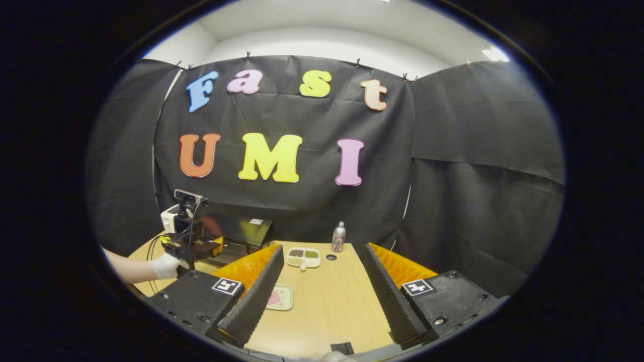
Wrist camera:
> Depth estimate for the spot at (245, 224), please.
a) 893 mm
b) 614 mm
b
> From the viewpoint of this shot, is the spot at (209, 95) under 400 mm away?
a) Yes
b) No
b
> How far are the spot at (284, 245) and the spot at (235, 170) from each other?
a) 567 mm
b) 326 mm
a
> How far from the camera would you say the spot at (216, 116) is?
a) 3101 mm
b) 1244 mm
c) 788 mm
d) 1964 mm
c
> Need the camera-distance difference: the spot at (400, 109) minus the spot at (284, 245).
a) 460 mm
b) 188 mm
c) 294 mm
b
